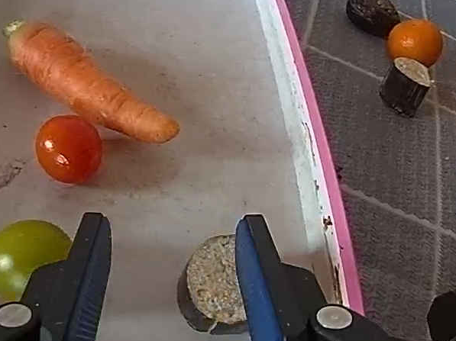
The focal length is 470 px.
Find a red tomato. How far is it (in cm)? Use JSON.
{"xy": [66, 144], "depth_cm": 18.9}
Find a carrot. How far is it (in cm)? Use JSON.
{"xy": [44, 51], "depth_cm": 21.9}
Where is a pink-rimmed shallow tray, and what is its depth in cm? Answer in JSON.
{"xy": [189, 20], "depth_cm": 29.5}
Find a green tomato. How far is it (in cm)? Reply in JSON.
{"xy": [27, 244], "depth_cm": 14.9}
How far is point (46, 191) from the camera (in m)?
0.198
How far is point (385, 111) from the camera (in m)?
0.271
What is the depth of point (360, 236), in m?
0.205
